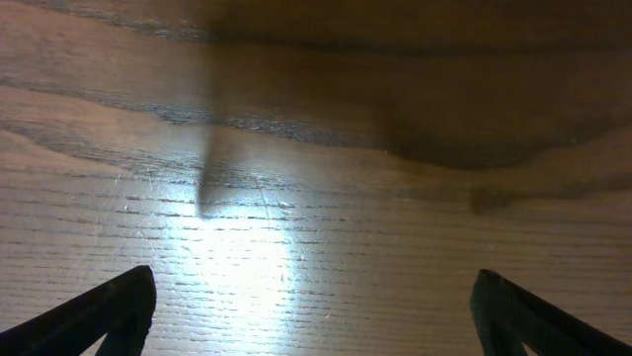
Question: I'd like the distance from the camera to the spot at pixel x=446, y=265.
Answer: 0.127 m

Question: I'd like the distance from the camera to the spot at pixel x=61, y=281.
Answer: 0.129 m

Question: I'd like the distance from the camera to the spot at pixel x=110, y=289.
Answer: 0.076 m

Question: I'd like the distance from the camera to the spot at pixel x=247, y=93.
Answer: 0.103 m

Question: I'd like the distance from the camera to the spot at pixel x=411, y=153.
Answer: 0.111 m

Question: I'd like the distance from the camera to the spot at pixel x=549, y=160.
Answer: 0.111 m

